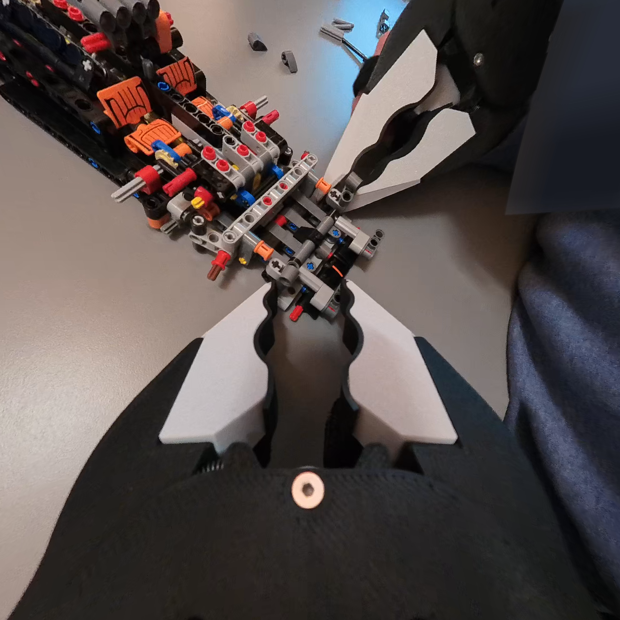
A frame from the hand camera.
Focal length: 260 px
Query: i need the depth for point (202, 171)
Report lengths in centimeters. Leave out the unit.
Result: 12.5
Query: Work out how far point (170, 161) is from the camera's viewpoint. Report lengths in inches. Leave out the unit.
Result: 4.9
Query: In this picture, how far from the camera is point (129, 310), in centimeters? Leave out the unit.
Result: 12.7
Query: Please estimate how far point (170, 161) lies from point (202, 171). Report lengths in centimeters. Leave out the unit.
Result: 1.6
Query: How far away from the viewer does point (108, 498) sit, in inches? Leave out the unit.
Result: 2.0
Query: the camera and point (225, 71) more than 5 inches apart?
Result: Yes
